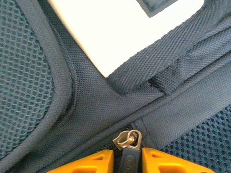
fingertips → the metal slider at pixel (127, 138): 0.015 m
